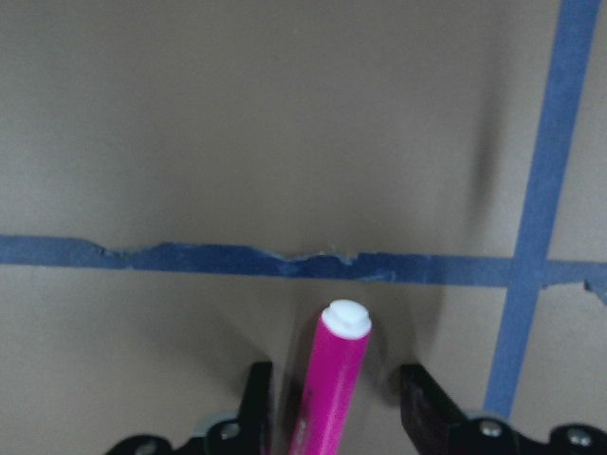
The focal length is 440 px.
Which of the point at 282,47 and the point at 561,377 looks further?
the point at 561,377

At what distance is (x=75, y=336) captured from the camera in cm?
14.9

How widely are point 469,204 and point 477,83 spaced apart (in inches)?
1.32

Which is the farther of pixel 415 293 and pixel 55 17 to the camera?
pixel 415 293

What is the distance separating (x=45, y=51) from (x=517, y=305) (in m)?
0.16

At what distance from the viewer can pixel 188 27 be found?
0.12 meters

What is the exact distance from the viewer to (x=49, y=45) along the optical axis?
0.12m

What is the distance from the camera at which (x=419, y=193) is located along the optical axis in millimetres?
129

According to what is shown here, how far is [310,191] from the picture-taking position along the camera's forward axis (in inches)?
5.10

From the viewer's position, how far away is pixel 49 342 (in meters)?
0.15

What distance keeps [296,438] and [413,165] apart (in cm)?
9.9

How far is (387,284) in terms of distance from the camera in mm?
139

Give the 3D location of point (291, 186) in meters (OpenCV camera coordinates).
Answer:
(-0.004, -0.012, 0.129)

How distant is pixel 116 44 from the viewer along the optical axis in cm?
11.8

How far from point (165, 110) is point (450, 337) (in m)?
0.11

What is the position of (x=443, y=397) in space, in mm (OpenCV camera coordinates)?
(40, 49, 128)

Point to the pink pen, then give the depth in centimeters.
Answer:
(338, 378), 13.6 centimeters
